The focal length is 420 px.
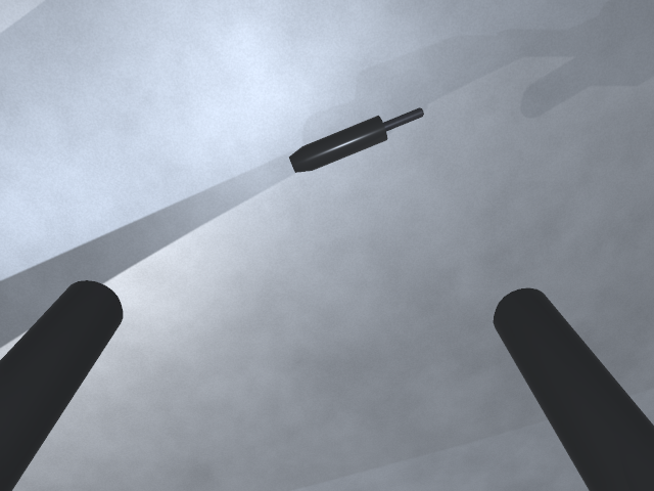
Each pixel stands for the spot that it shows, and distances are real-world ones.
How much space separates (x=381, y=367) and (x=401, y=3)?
174mm

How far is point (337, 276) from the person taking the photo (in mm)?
204

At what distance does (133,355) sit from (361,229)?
12.9cm

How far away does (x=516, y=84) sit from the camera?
0.180 m

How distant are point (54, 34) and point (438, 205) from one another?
170mm

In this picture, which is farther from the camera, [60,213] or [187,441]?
[187,441]

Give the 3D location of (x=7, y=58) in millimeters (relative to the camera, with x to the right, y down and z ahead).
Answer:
(-119, -70, 156)

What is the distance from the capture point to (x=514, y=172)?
19.5 centimetres

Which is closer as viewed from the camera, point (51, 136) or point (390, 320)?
point (51, 136)

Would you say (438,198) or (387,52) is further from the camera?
(438,198)

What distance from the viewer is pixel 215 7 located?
0.516 ft

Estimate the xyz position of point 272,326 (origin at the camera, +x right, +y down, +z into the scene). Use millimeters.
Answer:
(-28, 41, 211)

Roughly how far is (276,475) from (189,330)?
0.361 ft

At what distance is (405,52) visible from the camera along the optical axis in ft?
0.560

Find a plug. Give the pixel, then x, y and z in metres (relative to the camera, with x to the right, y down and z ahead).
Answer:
(347,141), at (0.009, -0.042, 0.170)

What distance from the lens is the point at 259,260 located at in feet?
0.645

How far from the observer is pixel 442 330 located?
223mm

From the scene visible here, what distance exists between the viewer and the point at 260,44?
16.3 centimetres
